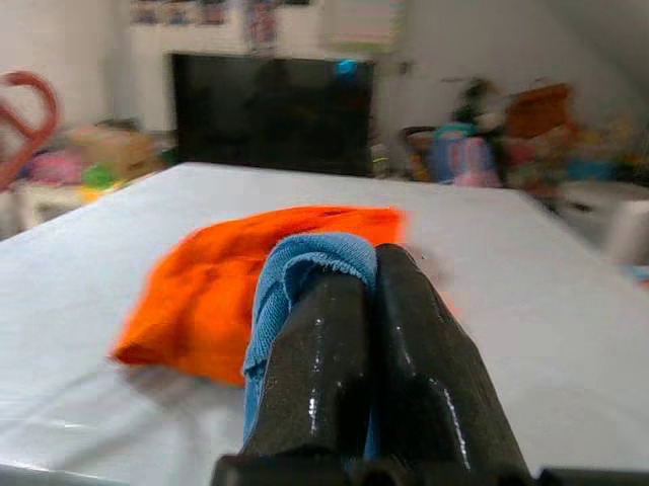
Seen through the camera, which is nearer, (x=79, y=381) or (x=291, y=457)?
(x=291, y=457)

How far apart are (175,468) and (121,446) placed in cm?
3.5

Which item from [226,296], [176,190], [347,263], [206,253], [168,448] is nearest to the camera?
[347,263]

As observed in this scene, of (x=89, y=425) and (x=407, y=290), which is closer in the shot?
(x=407, y=290)

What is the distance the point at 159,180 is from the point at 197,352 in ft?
2.072

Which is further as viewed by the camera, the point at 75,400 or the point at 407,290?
the point at 75,400

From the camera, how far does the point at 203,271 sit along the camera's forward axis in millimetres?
325

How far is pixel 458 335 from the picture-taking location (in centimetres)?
6.5

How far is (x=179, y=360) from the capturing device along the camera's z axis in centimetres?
29.6

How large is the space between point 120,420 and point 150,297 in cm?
9.2

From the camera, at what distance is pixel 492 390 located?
0.204 feet

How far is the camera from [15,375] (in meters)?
0.288

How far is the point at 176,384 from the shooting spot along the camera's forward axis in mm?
286

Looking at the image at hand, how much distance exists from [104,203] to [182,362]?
47.7 cm

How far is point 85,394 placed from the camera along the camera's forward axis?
0.273m

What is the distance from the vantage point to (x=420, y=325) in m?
0.065

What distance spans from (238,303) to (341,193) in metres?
0.583

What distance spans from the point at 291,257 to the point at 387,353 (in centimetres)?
2.9

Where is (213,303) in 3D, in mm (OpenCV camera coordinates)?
(-77, 45, 288)

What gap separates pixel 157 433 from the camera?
248 millimetres

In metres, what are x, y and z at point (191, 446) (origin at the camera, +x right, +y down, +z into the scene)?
(-0.078, 0.123, 0.244)

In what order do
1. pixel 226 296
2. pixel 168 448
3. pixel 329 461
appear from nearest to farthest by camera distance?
pixel 329 461, pixel 168 448, pixel 226 296

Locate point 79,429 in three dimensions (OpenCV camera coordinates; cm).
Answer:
(-14.6, 11.5, 24.8)
